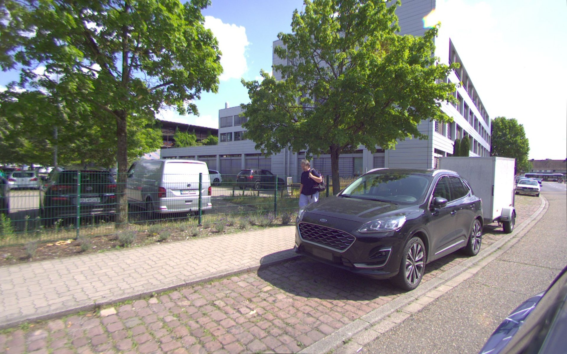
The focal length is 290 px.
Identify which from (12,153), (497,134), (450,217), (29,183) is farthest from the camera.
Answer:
(497,134)

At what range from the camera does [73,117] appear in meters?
8.65

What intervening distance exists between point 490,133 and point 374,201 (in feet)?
229

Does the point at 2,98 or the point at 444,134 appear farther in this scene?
the point at 444,134

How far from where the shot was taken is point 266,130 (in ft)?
49.2

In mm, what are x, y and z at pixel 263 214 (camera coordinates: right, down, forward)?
(-498, 1218, 8954)

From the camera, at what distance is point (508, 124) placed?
65.6m

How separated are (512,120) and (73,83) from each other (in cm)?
8225

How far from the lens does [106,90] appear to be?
6113mm

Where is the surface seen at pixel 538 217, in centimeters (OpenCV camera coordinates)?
(978, 160, 1109)

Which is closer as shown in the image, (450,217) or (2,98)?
(450,217)

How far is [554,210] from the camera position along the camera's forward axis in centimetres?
1367

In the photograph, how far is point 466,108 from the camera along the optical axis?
35.3 meters

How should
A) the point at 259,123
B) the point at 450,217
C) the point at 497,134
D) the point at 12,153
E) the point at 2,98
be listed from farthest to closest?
1. the point at 497,134
2. the point at 12,153
3. the point at 259,123
4. the point at 2,98
5. the point at 450,217

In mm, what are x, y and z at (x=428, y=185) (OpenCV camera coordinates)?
(2379, 188, 4672)

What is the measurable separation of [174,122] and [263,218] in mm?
64308

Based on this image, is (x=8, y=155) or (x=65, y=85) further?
(x=8, y=155)

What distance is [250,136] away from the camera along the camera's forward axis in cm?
1381

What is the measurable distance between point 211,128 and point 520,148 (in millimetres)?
70794

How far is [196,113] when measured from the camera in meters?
9.73

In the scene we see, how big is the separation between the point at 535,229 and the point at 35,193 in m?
12.1

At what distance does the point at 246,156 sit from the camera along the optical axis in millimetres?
35021

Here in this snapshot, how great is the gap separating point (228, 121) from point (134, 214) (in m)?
57.5
